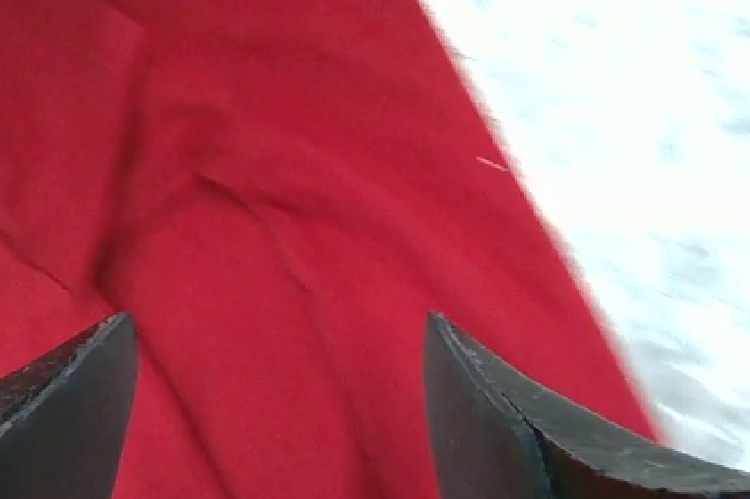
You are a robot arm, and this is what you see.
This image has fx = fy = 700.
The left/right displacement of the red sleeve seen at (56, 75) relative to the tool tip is 4 in left.
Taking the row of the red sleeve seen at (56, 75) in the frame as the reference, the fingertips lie below it.
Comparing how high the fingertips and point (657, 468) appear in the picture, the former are higher.
